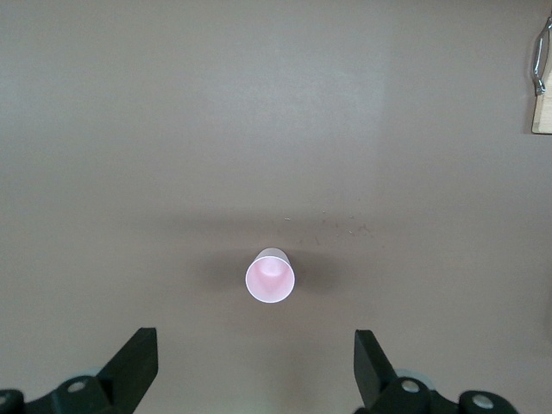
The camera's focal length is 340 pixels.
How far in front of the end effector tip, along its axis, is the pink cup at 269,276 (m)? about 0.412 m
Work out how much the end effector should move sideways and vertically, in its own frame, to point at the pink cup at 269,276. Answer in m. left 0.006 m and down 0.089 m
